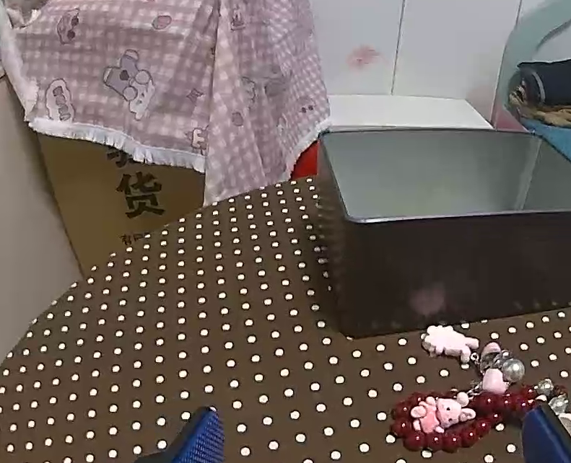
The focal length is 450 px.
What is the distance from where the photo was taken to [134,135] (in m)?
0.738

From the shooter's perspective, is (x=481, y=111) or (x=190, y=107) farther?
(x=481, y=111)

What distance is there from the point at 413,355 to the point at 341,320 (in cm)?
3.8

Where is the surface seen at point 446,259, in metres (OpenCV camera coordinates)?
(0.070, 0.012, 0.186)

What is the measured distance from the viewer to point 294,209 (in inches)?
12.17

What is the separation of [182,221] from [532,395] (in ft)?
0.795

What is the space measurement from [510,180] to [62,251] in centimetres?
99.8

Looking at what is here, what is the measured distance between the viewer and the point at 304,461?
0.526 ft

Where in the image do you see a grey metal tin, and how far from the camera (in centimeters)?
[462,252], 18.4 centimeters

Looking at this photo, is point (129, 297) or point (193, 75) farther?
point (193, 75)

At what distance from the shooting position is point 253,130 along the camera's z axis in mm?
770

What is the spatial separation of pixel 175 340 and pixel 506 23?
5.075 feet

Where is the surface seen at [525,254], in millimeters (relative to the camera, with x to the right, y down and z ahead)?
(112, 9, 188)

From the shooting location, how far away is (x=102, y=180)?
0.885m

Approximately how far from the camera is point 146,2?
66.2cm

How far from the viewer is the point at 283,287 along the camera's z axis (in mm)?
245

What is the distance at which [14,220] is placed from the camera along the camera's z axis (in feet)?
2.561

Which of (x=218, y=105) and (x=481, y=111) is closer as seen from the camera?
(x=218, y=105)

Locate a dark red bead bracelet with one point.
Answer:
(468, 430)
